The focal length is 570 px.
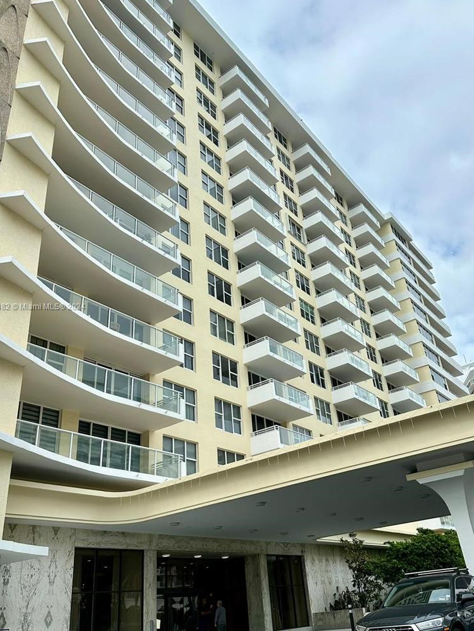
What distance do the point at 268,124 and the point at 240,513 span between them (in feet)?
103

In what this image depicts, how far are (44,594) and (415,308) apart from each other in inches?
1908

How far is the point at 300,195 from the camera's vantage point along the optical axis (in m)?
47.3

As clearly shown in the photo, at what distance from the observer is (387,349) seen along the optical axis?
1929 inches

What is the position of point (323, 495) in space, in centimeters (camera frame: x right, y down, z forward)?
(276, 573, 1810)

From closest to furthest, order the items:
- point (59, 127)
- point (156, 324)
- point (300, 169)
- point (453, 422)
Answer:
point (453, 422)
point (59, 127)
point (156, 324)
point (300, 169)

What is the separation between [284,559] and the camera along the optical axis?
1142 inches

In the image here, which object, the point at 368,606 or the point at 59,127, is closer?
the point at 59,127

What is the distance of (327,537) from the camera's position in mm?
31141

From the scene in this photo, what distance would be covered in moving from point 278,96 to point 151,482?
115ft

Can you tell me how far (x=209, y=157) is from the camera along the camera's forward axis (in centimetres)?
3622

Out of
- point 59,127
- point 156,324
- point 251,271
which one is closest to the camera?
point 59,127

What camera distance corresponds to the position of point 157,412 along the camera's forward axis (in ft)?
71.8

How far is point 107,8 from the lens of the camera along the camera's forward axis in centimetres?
2992

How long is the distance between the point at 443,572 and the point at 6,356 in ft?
39.5

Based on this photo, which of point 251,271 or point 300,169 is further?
point 300,169

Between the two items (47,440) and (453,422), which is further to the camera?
(47,440)

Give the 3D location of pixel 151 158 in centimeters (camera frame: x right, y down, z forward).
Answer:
(-407, -751, 2721)

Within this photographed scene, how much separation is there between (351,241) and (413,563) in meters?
32.7

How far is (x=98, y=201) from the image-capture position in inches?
892

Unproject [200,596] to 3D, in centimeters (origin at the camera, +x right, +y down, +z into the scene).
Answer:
(-162, 1249, 2556)

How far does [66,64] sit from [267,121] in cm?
2231

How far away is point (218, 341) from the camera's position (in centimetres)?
2962
